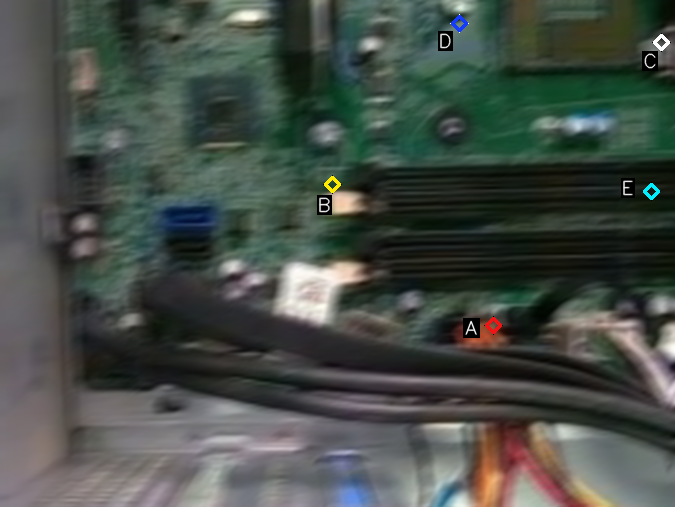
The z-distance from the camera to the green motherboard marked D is 12.2 in.
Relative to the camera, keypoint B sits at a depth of 12.0 in.
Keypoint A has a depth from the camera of 11.5 in.
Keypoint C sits 12.2 in from the camera.
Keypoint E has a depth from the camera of 12.0 in.
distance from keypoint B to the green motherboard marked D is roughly 2.5 in
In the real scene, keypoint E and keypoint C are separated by 1.8 in, point to point.
